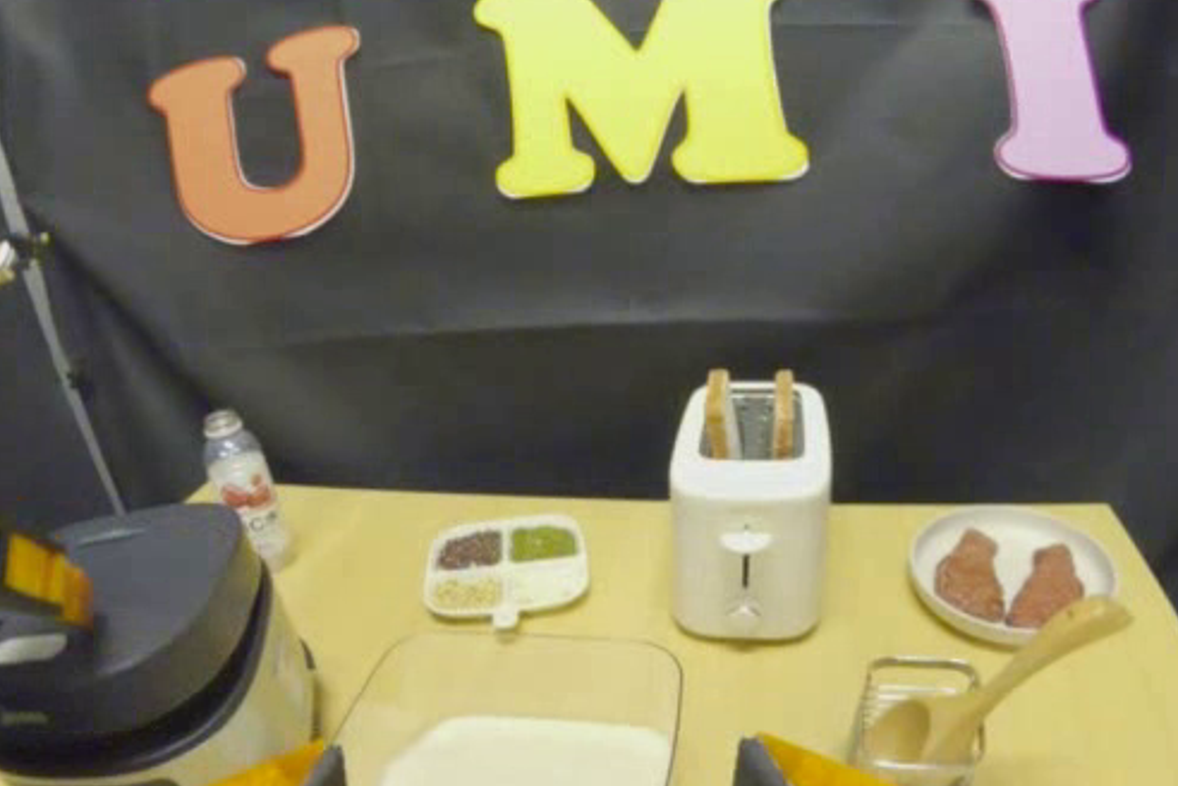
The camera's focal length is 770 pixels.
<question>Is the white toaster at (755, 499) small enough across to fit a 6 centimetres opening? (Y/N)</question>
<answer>N</answer>
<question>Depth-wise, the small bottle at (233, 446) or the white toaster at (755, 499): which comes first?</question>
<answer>the white toaster</answer>
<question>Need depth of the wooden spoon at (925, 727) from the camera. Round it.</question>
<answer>39 centimetres</answer>
